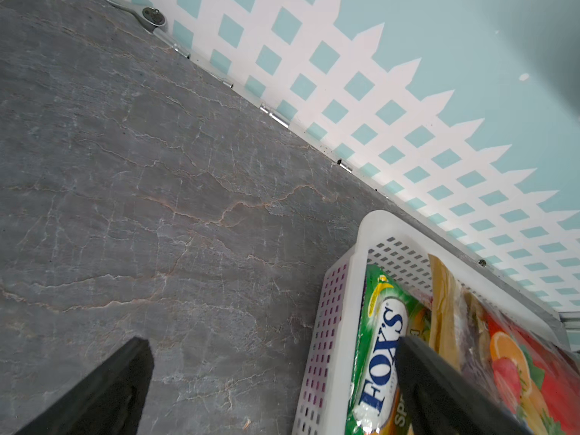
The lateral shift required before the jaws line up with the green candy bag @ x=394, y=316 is 114 mm to the right.
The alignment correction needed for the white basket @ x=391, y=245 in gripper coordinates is 132 mm to the right and 69 mm down.
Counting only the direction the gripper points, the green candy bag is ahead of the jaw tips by 105 mm.
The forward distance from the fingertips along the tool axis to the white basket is 167 mm.
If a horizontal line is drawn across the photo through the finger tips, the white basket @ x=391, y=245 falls above it.
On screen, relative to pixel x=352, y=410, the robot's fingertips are higher.
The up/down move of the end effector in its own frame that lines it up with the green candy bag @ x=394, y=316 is 101 mm down.
